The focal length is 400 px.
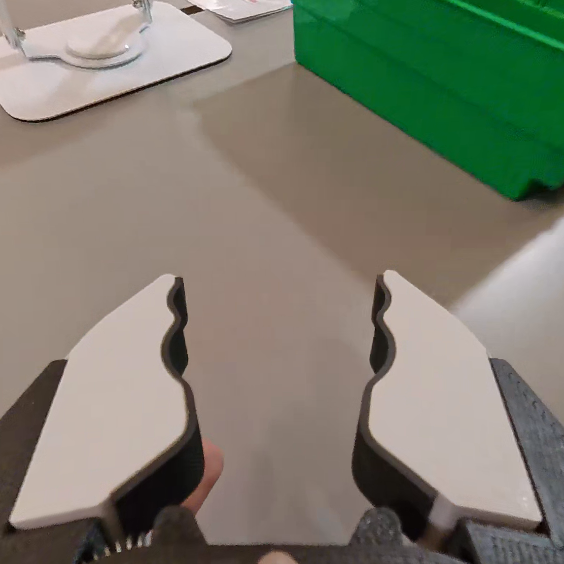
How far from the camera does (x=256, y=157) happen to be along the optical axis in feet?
1.075

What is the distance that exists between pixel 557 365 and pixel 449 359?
0.179 metres

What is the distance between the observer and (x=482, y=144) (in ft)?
0.977

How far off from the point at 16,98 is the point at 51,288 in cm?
22.1

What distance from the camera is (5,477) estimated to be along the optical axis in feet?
0.209

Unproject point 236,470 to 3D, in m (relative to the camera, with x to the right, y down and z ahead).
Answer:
(-0.022, 0.090, 0.182)

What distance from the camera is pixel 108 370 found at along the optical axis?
8.6cm

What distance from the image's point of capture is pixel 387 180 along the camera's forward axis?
0.315 m

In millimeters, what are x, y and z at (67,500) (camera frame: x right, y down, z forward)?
(-34, 35, 60)

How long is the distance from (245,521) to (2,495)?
13.3 centimetres

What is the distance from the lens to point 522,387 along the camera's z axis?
0.267 ft

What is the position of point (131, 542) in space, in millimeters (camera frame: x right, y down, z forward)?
(-25, 44, 64)

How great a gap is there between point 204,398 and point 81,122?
27.7 centimetres

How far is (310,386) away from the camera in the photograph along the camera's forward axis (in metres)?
0.209

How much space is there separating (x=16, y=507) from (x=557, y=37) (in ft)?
1.705

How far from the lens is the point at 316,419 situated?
0.198m

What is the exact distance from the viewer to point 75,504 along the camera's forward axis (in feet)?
0.196
